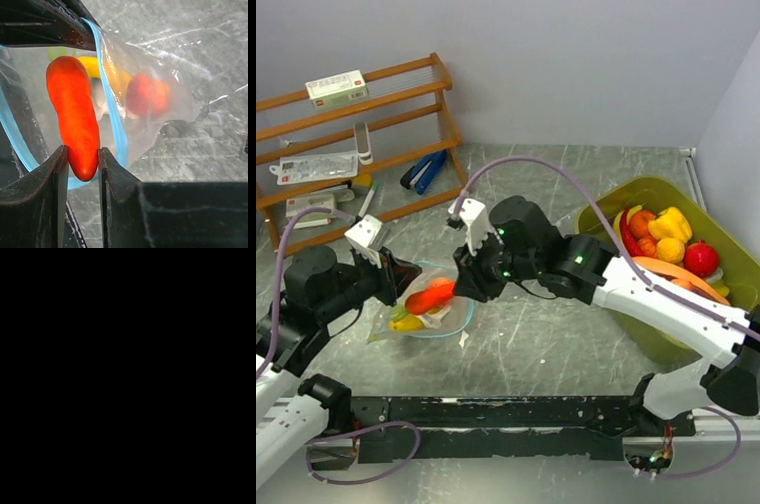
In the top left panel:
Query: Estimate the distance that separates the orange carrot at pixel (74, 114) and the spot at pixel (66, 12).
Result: about 2.7 inches
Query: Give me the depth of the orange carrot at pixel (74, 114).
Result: about 5.8 inches
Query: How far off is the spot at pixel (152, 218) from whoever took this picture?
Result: about 1.3 inches
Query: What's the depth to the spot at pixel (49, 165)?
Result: about 3.9 inches
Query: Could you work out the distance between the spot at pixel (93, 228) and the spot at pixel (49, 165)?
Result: about 12.8 inches
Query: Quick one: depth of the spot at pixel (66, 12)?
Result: about 5.7 inches
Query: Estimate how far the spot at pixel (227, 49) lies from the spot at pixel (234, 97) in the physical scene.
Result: about 3.2 inches
